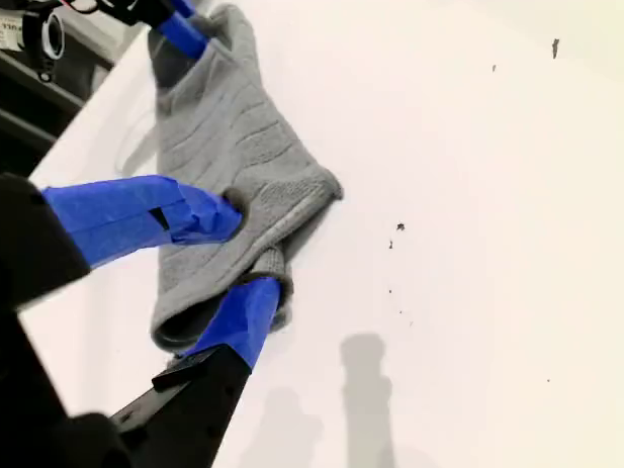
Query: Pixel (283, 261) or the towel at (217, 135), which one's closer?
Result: Of the towel at (217, 135) and pixel (283, 261), the lower depth value goes to pixel (283, 261).
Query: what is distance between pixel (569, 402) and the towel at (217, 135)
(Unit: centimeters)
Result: The distance of pixel (569, 402) from the towel at (217, 135) is about 24.9 cm.
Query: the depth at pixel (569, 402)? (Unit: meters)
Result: Pixel (569, 402) sits 0.136 m from the camera.
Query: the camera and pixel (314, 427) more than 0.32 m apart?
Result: No.
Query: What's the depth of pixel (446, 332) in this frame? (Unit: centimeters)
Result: In camera coordinates, pixel (446, 332) has a depth of 16.8 cm.
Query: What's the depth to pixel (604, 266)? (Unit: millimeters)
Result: Pixel (604, 266) appears at a camera distance of 144 mm.
